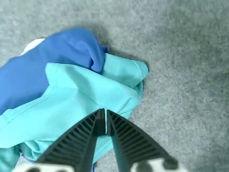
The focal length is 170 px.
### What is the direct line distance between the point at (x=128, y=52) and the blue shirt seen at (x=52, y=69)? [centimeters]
12.0 centimeters

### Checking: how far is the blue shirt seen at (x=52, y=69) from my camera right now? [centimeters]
22.8 centimeters

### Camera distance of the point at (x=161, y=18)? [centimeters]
25.9 centimeters

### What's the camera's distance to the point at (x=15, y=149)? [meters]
0.255 meters

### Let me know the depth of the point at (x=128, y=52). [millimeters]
273 millimeters

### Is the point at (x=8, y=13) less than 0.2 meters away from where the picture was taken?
no

